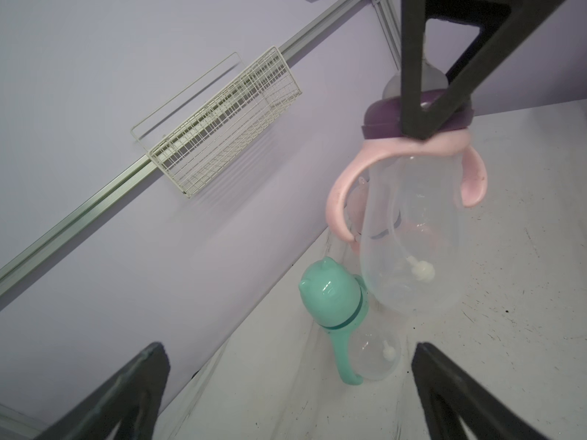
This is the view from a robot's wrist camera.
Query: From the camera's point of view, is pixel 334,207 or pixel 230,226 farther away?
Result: Pixel 230,226.
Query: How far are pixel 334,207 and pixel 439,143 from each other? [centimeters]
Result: Approx. 7.0 cm.
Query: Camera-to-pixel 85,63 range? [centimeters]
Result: Approx. 41.8 cm.
